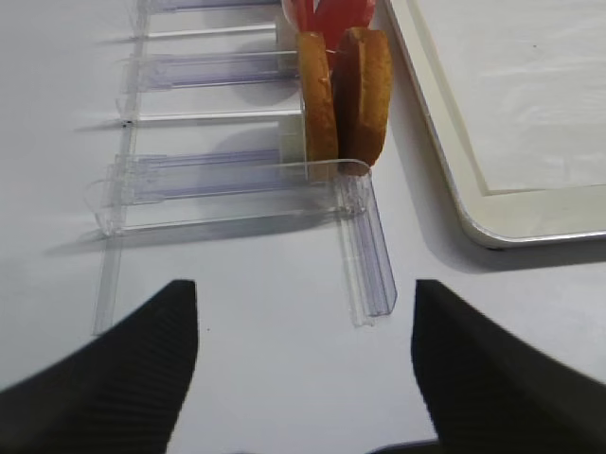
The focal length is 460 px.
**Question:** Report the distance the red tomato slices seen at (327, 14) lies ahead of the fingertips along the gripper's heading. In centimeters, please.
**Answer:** The red tomato slices seen at (327, 14) is 30.2 centimeters ahead.

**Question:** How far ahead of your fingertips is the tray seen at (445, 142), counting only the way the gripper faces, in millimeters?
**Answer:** 253 millimeters more.

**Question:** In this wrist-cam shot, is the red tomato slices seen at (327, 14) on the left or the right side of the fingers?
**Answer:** The red tomato slices seen at (327, 14)? right.

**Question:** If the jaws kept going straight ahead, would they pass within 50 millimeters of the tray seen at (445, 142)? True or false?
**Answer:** False

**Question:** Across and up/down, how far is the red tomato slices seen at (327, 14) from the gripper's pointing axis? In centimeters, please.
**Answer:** Aligning the claw with the red tomato slices seen at (327, 14) in gripper coordinates takes 2.1 centimeters to the right and 7.6 centimeters up.

